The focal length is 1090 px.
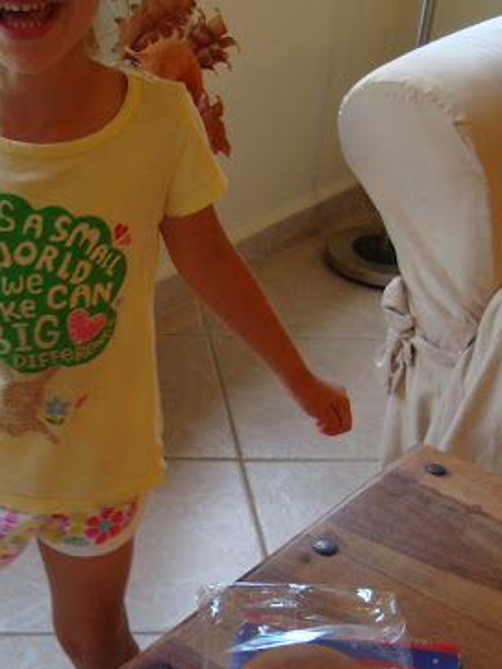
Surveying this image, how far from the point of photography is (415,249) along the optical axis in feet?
5.11

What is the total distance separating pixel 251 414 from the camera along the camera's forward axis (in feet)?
6.23

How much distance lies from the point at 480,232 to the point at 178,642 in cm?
81

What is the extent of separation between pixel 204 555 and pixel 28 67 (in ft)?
3.03

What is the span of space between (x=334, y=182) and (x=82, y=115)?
190cm

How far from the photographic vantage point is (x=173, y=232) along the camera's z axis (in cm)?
94

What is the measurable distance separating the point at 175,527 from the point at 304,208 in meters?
1.16

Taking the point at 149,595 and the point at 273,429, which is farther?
the point at 273,429

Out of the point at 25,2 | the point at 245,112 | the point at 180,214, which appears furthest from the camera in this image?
the point at 245,112

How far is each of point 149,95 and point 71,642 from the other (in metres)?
0.55

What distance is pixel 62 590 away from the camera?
1.03 meters

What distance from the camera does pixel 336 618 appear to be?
85 centimetres

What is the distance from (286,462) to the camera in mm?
1782

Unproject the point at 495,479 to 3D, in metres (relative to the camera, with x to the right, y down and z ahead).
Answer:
(0.23, 0.14, 1.04)

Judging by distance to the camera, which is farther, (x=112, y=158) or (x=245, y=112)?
(x=245, y=112)

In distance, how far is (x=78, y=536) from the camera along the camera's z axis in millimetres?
946

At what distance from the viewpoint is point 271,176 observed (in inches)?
96.4

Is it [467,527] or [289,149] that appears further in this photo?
[289,149]

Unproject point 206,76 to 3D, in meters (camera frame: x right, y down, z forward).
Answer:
(-0.09, -0.50, 2.15)

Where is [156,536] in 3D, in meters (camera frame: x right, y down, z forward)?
(-0.14, 0.29, 1.58)

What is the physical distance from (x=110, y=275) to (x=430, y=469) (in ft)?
1.22

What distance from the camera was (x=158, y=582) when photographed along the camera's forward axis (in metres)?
1.49

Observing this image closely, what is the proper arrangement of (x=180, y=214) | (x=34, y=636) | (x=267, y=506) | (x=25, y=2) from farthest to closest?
(x=267, y=506), (x=34, y=636), (x=180, y=214), (x=25, y=2)
